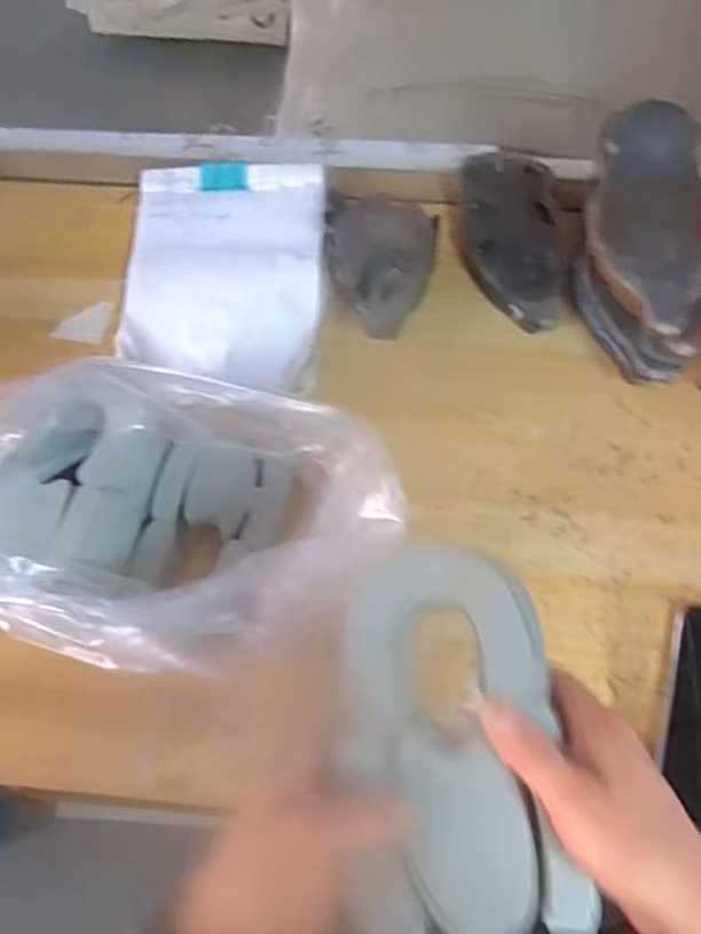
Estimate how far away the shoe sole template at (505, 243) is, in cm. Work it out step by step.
Opposite edges: (521, 155), (521, 329)
True size ~ 17.6 cm
Size in the image = 329 - 155 = 174 px
Focal length ~ 740 px
Depth = focal length * true size / size in the image = 740 * 17.6 / 174 = 74.9 cm
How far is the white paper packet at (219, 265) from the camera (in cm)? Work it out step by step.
Opposite edges: (228, 163), (228, 383)
True size ~ 22.2 cm
Size in the image = 383 - 163 = 220 px
Depth = focal length * true size / size in the image = 740 * 22.2 / 220 = 74.7 cm
